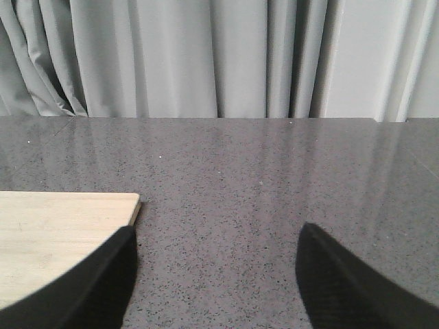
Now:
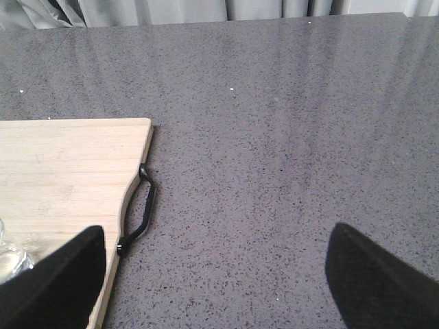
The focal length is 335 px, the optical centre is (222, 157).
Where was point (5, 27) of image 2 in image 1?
[11, 112]
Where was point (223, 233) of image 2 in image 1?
[204, 310]
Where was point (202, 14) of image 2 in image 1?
[195, 111]
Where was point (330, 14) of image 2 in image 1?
[309, 116]
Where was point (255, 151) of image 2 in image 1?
[240, 228]
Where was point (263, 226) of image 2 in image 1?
[247, 304]
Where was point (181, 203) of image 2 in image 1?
[162, 277]
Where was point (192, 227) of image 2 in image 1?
[171, 303]
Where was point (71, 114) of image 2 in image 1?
[61, 188]
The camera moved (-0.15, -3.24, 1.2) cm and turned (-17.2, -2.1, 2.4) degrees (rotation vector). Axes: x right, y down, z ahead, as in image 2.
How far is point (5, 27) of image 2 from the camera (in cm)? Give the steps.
In image 1: (11, 112)
Lens distortion: small
Without the rotation = (11, 112) rotated by (17.2, 2.1, -2.4) degrees = (7, 14)
Shift in y = 14 - 27 = -13 px
Pixels from centre = 14 - 157 = -143 px
Depth = (focal length · move down - pixels from centre · move ahead) / shift = (335 · (-3.24) - (-143) · 1.2) / (-13) = (-1085.4 - (-171.6)) / (-13) = -913.8 / (-13) = 70.3 cm
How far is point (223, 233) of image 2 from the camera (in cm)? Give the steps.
In image 1: (204, 310)
Lens distortion: small
Without the rotation = (204, 310) rotated by (17.2, 2.1, -2.4) degrees = (221, 200)
Shift in y = 200 - 233 = -33 px
Pixels from centre = 200 - 157 = 43 px
Depth = (focal length · move down - pixels from centre · move ahead) / shift = (335 · (-3.24) - 43 · 1.2) / (-33) = (-1085.4 - 51.6) / (-33) = -1137 / (-33) = 34.5 cm
